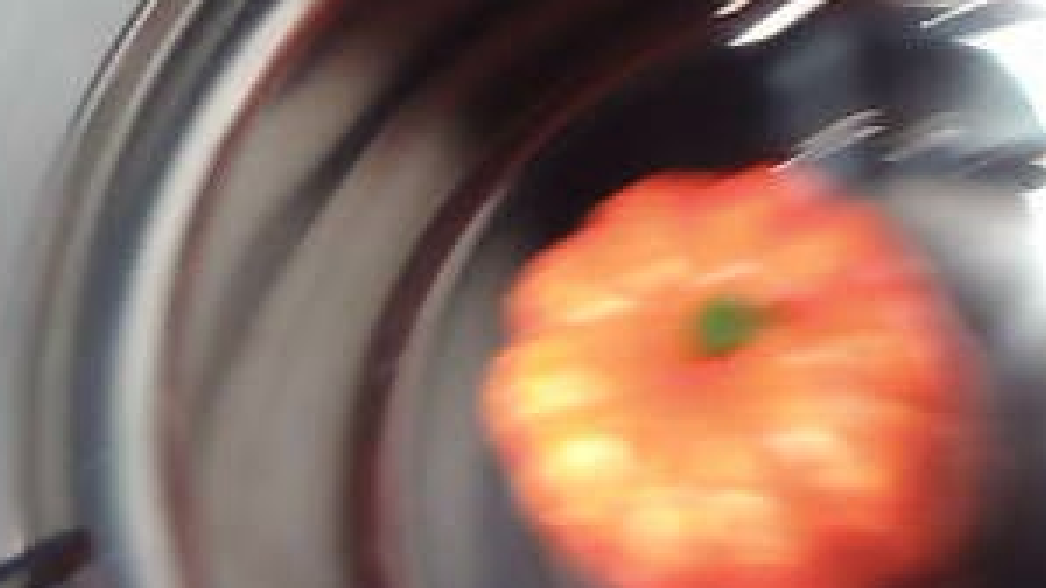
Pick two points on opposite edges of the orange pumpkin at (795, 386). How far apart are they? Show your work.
True span: about 7.3 cm
Opposite edges: (550, 544), (939, 294)
Span in the image = sqrt((939 - 550)^2 + (544 - 294)^2) = 462 px
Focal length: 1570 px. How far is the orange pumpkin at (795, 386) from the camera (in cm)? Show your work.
Distance = focal length * true span / span in the image = 1570 * 7.3 / 462 = 24.8 cm
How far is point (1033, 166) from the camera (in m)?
0.321
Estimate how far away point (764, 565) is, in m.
0.235
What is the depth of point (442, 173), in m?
0.313
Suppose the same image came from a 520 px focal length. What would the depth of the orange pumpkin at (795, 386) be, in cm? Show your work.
Distance = focal length * true span / span in the image = 520 * 7.3 / 462 = 8.2 cm
